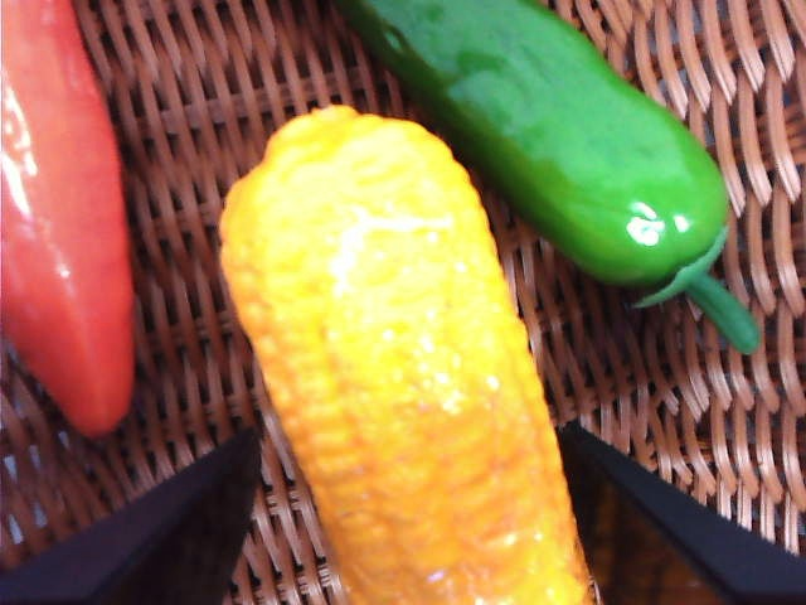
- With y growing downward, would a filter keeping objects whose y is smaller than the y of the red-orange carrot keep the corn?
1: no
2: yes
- 1
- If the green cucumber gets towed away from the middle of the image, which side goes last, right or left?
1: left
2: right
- 1
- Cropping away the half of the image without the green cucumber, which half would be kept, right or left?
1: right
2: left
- 1
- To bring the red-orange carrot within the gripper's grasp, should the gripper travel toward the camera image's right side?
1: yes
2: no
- 2
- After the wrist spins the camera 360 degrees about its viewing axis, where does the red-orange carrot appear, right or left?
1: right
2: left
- 2
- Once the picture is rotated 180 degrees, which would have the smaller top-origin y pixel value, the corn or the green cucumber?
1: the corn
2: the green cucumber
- 1
